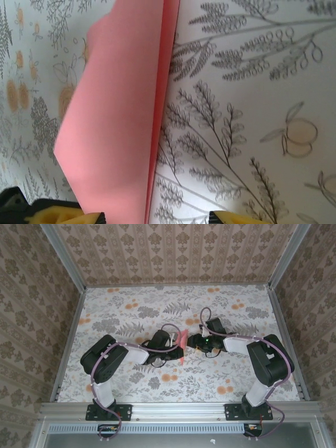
For the fingertips to be even with the pink-red paper sheet at pixel <113, 125>, the arm must advance 32 mm.
To face the pink-red paper sheet at pixel <113, 125> head-on, the hand should translate 21 mm left and 30 mm up.
